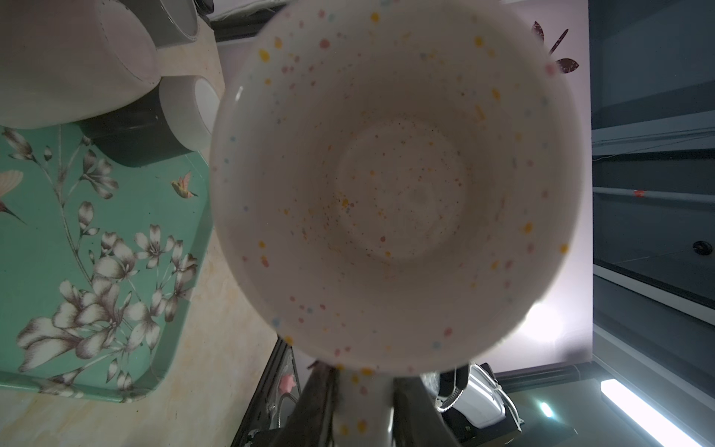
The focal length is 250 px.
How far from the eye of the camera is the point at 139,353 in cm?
26.4

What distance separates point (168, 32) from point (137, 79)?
0.236 ft

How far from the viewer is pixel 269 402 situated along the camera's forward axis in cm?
53.0

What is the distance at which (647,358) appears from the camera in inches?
69.00

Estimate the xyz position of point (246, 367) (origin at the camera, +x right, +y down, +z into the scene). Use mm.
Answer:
(-224, 281, 483)

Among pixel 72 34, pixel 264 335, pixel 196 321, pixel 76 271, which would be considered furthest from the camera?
pixel 264 335

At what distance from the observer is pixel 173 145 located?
267 mm

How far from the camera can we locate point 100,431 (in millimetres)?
222

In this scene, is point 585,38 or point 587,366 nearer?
point 585,38

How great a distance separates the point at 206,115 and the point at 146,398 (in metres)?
0.29

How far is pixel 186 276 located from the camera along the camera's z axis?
1.124 ft

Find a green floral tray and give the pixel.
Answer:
(58, 232)

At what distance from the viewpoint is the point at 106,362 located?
230 millimetres

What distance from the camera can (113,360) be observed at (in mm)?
237

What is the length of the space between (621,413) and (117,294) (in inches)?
43.98

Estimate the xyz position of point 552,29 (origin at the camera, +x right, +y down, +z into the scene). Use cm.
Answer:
(50.9, -45.5, 66.3)

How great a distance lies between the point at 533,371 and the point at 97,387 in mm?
1012

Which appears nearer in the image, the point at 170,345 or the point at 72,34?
the point at 72,34
